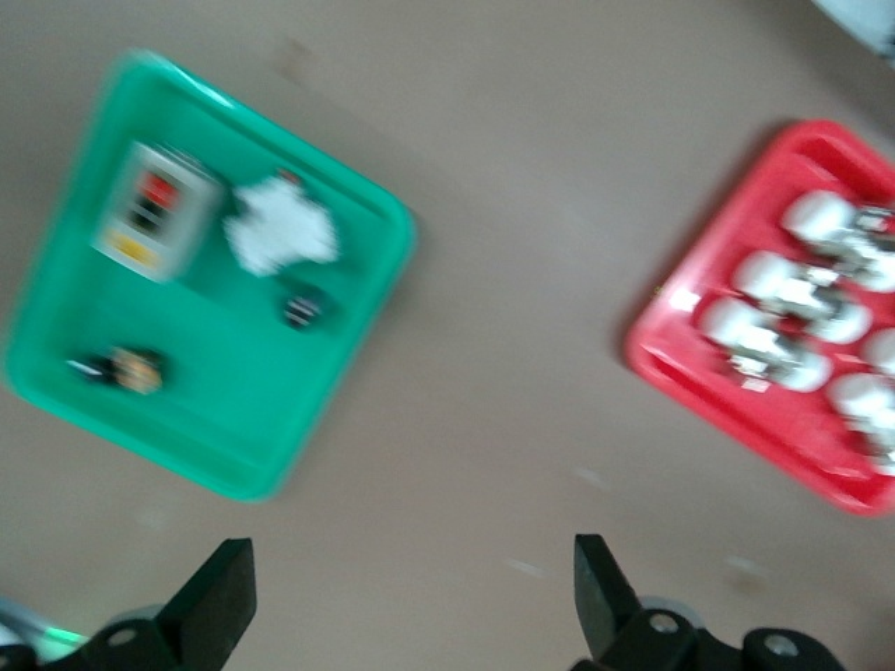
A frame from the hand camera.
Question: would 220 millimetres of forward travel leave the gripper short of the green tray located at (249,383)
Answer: yes

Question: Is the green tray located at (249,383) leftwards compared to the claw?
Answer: yes

